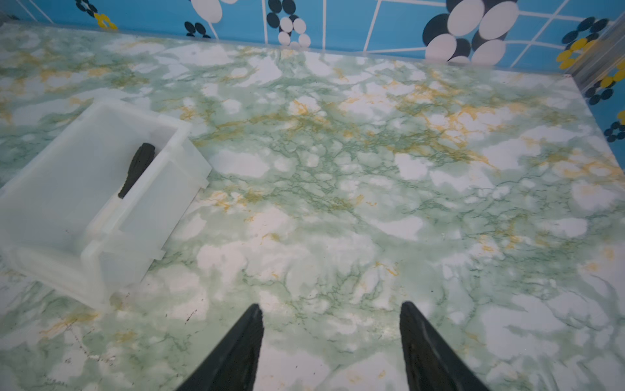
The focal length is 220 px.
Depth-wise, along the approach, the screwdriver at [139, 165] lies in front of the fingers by 20.5 cm.
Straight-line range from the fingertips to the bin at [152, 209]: 21.6 cm.
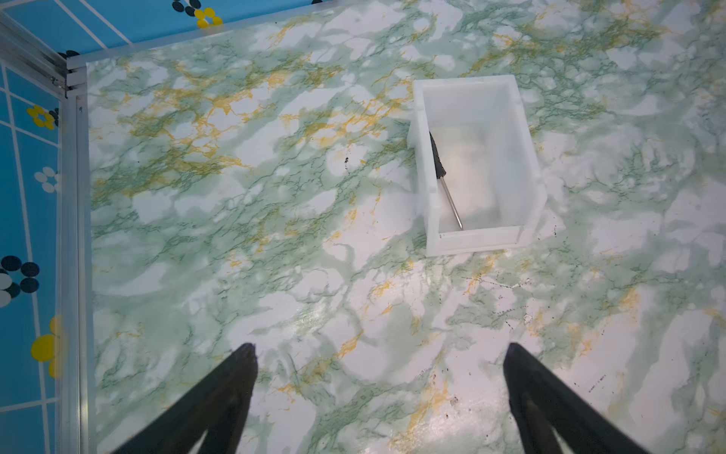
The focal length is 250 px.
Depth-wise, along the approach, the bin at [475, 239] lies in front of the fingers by 17.3 cm.
